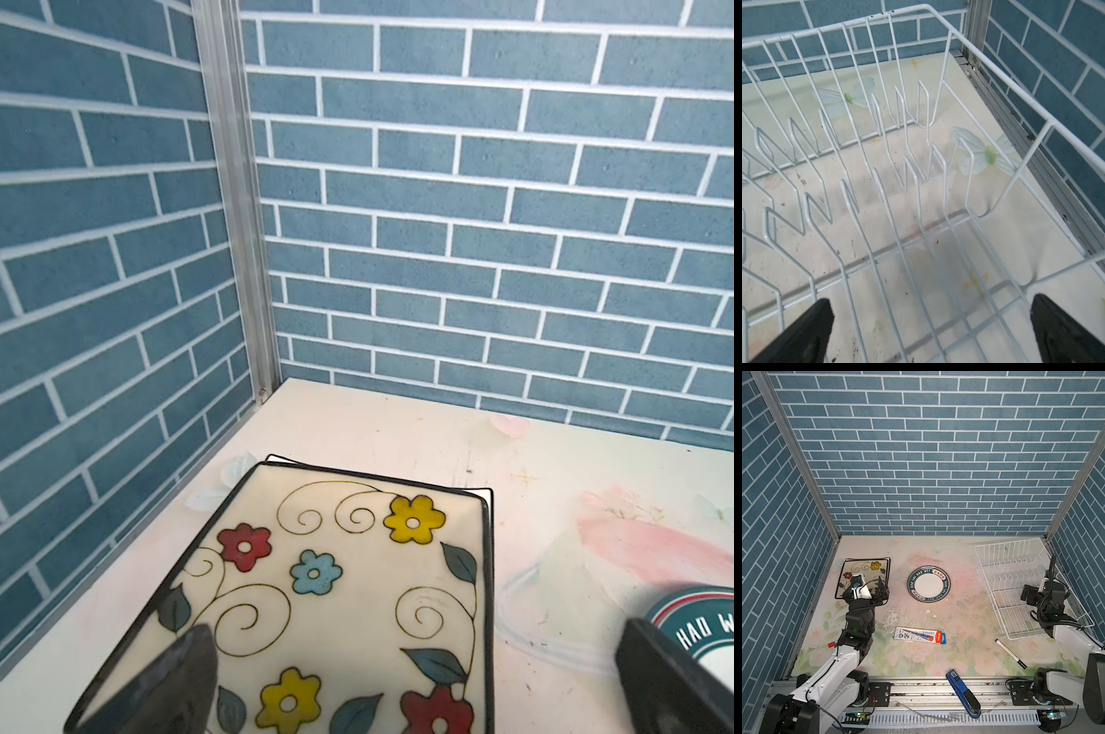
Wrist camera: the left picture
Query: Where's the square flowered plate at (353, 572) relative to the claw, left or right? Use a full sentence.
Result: To grasp the square flowered plate at (353, 572), the jaws have to slide left.
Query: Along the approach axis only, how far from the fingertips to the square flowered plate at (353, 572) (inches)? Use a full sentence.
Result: To be level with the square flowered plate at (353, 572), the gripper must still advance 5.9 inches.
